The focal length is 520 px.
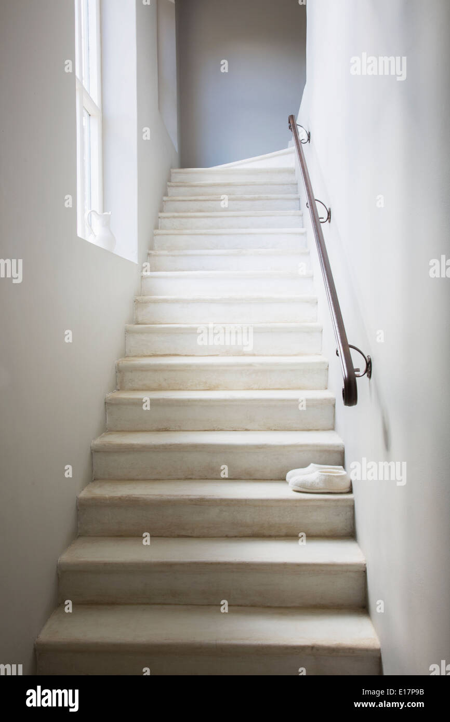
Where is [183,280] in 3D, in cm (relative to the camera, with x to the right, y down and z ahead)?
(-27, -53, 342)

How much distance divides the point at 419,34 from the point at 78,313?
1.55 meters

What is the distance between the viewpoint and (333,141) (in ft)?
8.17

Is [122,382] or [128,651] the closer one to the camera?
[128,651]

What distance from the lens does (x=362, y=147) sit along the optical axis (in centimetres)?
190

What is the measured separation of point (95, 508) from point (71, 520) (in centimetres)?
11

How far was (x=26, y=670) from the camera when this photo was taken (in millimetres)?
1653

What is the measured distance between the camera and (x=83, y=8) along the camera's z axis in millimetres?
3242

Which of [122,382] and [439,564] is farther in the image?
[122,382]

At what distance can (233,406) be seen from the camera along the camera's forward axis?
2547 millimetres

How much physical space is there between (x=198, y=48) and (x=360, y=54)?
16.3 feet

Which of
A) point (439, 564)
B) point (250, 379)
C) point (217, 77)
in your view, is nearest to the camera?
point (439, 564)

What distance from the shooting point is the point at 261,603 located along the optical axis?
192cm

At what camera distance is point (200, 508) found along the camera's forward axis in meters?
2.12

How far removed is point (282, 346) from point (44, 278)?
1512 millimetres

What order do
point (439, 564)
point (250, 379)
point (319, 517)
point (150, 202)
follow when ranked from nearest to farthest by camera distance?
point (439, 564)
point (319, 517)
point (250, 379)
point (150, 202)

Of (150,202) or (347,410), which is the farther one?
(150,202)

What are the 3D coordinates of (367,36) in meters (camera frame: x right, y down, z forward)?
(0.49, -1.12, 1.81)

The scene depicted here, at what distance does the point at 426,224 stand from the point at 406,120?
1.13 ft

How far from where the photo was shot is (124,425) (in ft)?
8.54

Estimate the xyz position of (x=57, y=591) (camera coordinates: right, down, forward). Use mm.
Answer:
(-621, 854, 1941)

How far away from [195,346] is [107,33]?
2182 millimetres

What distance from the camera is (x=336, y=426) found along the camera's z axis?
2477 millimetres
